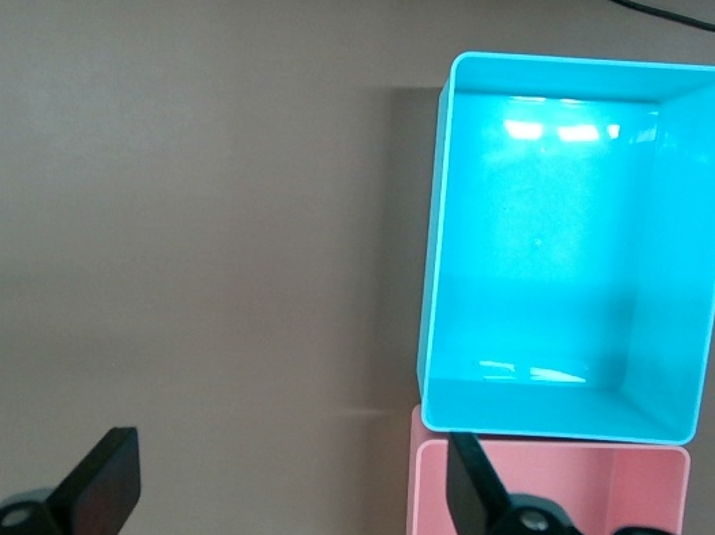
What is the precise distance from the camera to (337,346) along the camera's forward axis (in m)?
0.558

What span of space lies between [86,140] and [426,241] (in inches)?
14.19

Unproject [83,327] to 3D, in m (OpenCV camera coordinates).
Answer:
(-0.290, 0.064, 0.544)

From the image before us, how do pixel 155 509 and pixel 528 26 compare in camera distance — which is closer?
pixel 528 26

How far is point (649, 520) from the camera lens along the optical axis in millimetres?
534

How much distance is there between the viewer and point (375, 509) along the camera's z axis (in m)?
0.588

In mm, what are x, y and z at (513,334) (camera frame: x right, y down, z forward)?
(163, 71, 564)

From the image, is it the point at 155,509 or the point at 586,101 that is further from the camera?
the point at 155,509

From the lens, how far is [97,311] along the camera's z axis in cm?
54.2

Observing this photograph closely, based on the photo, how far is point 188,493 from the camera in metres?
0.577

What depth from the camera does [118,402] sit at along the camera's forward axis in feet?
1.830

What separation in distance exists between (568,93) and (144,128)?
41.9cm

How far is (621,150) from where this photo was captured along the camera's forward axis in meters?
0.538

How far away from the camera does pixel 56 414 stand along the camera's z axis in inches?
21.95

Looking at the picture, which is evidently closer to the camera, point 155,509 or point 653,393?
point 653,393

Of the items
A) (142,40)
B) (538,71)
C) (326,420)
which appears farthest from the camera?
(326,420)

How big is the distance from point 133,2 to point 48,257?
0.273 m

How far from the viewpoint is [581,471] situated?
58.7cm

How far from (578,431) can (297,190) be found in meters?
0.344

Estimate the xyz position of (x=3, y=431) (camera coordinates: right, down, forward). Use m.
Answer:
(-0.388, 0.180, 0.558)

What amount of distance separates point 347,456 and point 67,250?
370mm

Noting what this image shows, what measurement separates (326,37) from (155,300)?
32.0cm

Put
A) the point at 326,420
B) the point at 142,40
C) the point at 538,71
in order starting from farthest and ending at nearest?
the point at 326,420 → the point at 142,40 → the point at 538,71
